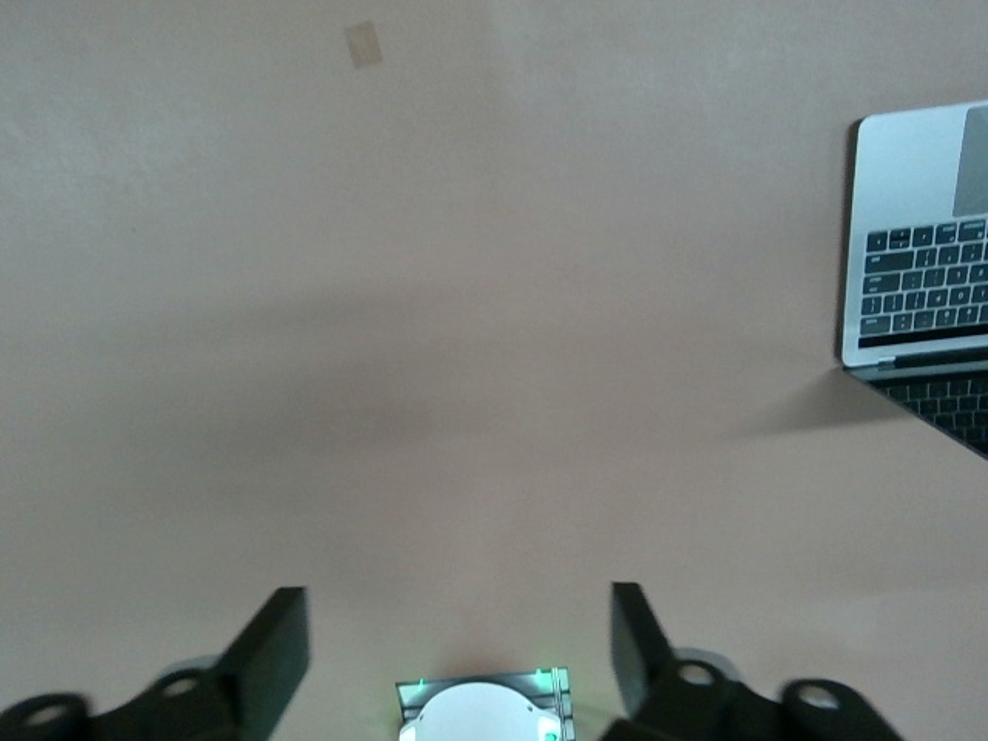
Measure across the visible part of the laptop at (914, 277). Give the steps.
True size ≈ 23.8 cm
Edges: (914, 110), (914, 412)
Size in pixels = 412 − 110 = 302 px
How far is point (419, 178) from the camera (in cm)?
49.1
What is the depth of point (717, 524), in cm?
60.0
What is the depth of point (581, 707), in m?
0.684
